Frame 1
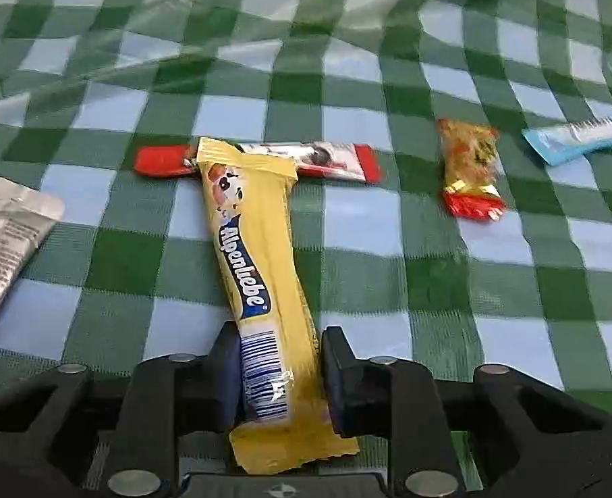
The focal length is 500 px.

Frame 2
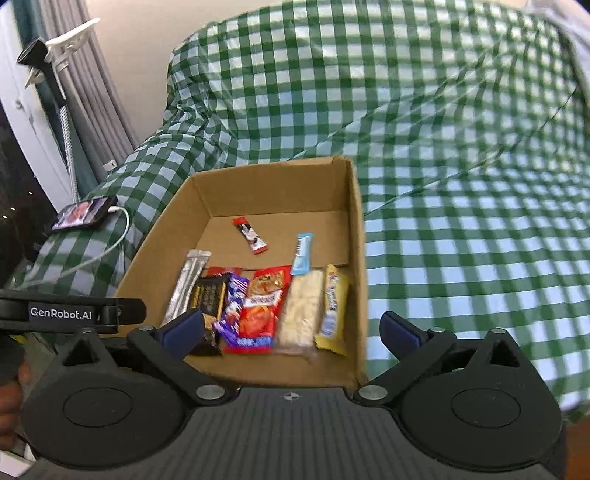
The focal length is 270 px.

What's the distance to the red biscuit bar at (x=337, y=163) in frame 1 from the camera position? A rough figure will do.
Depth: 21 centimeters.
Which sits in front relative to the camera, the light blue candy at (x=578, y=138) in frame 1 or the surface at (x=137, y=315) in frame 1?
The surface at (x=137, y=315) in frame 1 sits closer.
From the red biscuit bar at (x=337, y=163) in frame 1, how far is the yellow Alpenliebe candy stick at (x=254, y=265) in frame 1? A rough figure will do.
They're about 9 centimeters apart.
